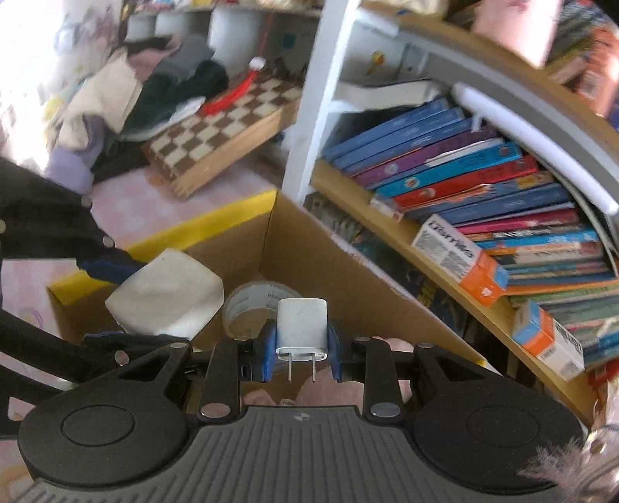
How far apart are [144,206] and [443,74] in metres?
0.597

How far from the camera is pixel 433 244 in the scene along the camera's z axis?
36.1cm

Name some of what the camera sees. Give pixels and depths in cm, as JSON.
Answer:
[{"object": "white plug adapter", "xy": [303, 329], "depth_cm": 13.9}]

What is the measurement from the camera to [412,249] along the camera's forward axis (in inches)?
14.94

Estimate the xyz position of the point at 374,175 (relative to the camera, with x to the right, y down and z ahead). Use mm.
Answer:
(122, -133, 443)

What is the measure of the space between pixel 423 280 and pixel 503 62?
38.0 cm

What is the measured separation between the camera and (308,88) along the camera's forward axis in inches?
14.01

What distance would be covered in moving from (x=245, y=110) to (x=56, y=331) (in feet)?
1.378

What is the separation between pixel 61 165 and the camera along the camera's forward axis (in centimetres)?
32.8

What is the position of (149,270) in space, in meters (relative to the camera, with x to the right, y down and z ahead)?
(-0.079, 0.007, 0.139)

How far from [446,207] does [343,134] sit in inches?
8.24

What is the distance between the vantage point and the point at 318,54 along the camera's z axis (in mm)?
318

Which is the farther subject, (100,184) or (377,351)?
(100,184)

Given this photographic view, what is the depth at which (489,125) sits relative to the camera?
29.0 centimetres

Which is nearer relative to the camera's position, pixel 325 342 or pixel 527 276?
pixel 325 342

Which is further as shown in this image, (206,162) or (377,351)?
(206,162)

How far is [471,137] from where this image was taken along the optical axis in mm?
313

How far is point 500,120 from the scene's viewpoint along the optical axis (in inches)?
7.69
